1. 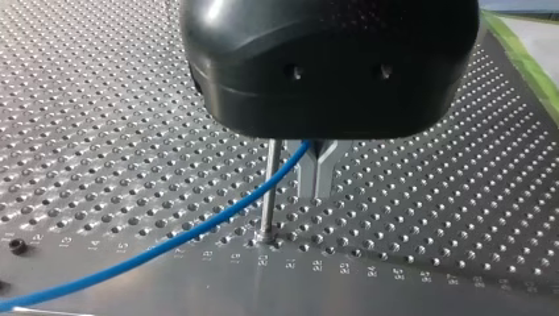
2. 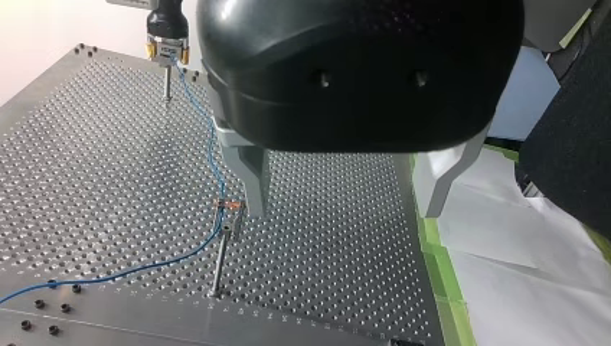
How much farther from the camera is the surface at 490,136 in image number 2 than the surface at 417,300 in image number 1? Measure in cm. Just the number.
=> 88.7
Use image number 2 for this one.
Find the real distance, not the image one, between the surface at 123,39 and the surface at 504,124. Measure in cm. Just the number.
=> 102.6
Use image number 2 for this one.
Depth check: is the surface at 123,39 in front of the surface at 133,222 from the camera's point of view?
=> No
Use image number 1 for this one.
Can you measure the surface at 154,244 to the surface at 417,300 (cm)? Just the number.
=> 19.0
